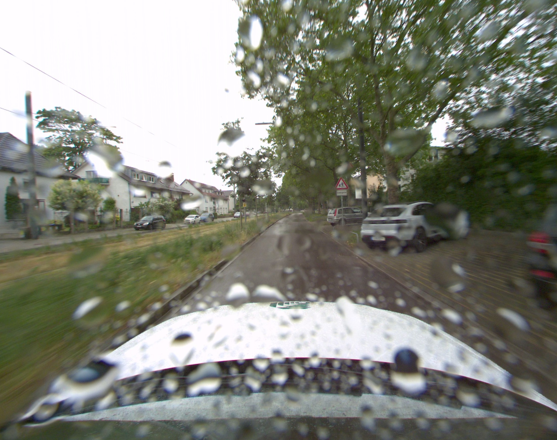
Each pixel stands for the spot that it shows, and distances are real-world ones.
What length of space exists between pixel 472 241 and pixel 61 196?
32808 millimetres

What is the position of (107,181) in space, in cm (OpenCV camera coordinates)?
(-2580, -583, 3760)

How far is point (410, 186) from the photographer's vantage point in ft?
68.4

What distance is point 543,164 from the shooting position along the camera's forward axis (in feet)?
27.6

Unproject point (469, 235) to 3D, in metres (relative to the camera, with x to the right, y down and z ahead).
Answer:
(7.74, 0.62, 9.71)

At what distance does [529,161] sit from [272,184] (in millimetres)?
28766

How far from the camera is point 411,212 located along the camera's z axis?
802 cm

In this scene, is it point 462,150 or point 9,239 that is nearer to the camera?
point 462,150

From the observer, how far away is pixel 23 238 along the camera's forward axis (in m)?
19.1

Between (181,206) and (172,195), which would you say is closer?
(181,206)

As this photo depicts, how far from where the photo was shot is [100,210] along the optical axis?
37.2 m

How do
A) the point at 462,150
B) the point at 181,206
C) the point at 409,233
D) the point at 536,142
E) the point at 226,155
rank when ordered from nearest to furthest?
the point at 409,233
the point at 536,142
the point at 462,150
the point at 226,155
the point at 181,206

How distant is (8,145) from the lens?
1037 inches

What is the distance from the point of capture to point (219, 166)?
15.0 meters

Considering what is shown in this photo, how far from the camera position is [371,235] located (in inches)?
319

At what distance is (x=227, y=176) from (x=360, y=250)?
8625mm

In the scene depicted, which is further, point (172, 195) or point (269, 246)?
point (172, 195)

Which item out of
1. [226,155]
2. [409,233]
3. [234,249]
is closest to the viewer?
[409,233]

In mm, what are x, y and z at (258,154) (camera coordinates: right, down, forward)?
(-1183, -3821, 14443)

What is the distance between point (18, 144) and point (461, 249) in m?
40.7

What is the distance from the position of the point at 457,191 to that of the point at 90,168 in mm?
46113

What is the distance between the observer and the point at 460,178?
1269cm

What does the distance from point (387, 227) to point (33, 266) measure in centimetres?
1099
